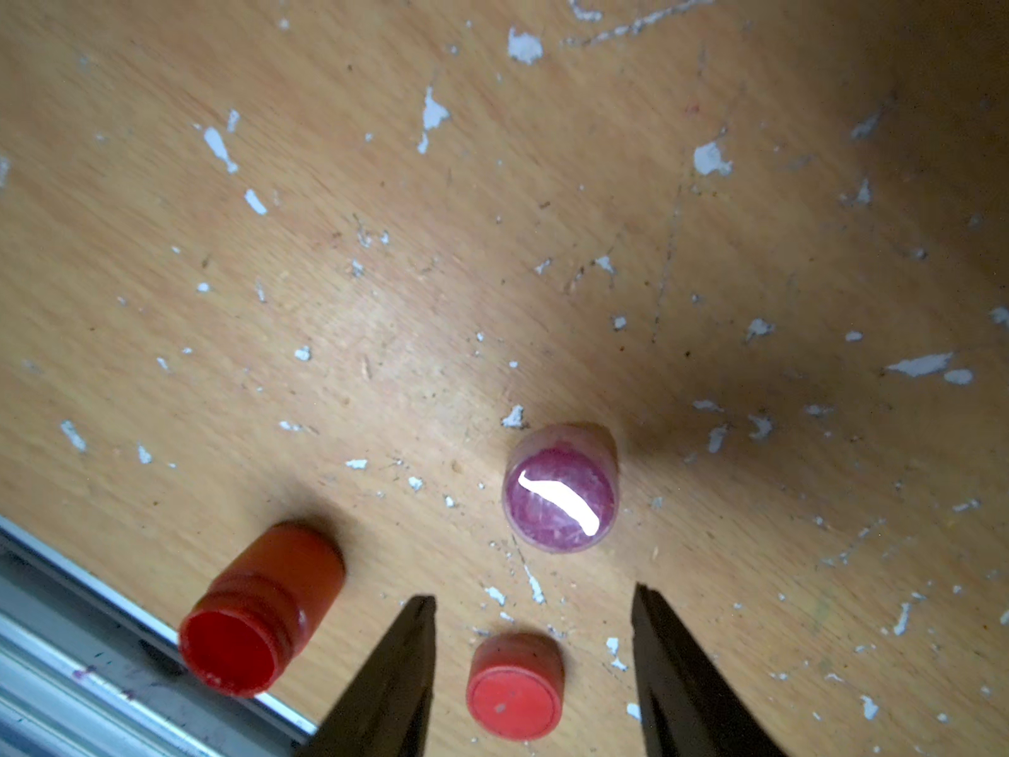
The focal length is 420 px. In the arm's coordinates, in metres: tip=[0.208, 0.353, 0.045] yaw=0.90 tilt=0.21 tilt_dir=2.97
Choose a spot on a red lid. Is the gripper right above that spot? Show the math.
Red lid: at (516, 688)
Going straight down, the gripper lands at: (535, 543)
Error right in the image ≈ -0.006 m
Error up in the image ≈ -0.058 m
Image right, in the arm's axes = (cos(yaw), sin(yaw)) = (cos(0.90), sin(0.90)) = (0.622, 0.783)
Image up, in the arm's axes = (-sin(yaw), cos(yaw)) = (-0.783, 0.622)
Move = error right × image right + error up × image up = -0.006 × (0.622, 0.783) + (-0.058) × (-0.783, 0.622) = (0.042, -0.041) m
Target = tip + move = (0.208, 0.353) + (0.042, -0.041) = (0.250, 0.312) m
Length of the move = √(0.042² + (-0.041)²) = 0.059 m
Lined up (within 0.02 m)? 0.059 ≥ 0.02, so no
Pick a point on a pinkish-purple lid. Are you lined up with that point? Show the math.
Pinkish-purple lid: at (560, 487)
Going straight down, the gripper lands at: (535, 543)
Error right in the image ≈ 0.006 m
Error up in the image ≈ 0.016 m
Image right, in the arm's axes = (cos(yaw), sin(yaw)) = (cos(0.90), sin(0.90)) = (0.622, 0.783)
Image up, in the arm's axes = (-sin(yaw), cos(yaw)) = (-0.783, 0.622)
Move = error right × image right + error up × image up = 0.006 × (0.622, 0.783) + 0.016 × (-0.783, 0.622) = (-0.009, 0.015) m
Target = tip + move = (0.208, 0.353) + (-0.009, 0.015) = (0.199, 0.368) m
Length of the move = √((-0.009)² + 0.015²) = 0.017 m
Lined up (within 0.02 m)? 0.017 < 0.02, so yes
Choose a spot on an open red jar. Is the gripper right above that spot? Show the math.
Open red jar: at (264, 623)
Going straight down, the gripper lands at: (535, 543)
Error right in the image ≈ -0.074 m
Error up in the image ≈ -0.021 m
Image right, in the arm's axes = (cos(yaw), sin(yaw)) = (cos(0.90), sin(0.90)) = (0.622, 0.783)
Image up, in the arm's axes = (-sin(yaw), cos(yaw)) = (-0.783, 0.622)
Move = error right × image right + error up × image up = -0.074 × (0.622, 0.783) + (-0.021) × (-0.783, 0.622) = (-0.030, -0.071) m
Target = tip + move = (0.208, 0.353) + (-0.030, -0.071) = (0.178, 0.282) m
Length of the move = √((-0.030)² + (-0.071)²) = 0.077 m
Lined up (within 0.02 m)? 0.077 ≥ 0.02, so no
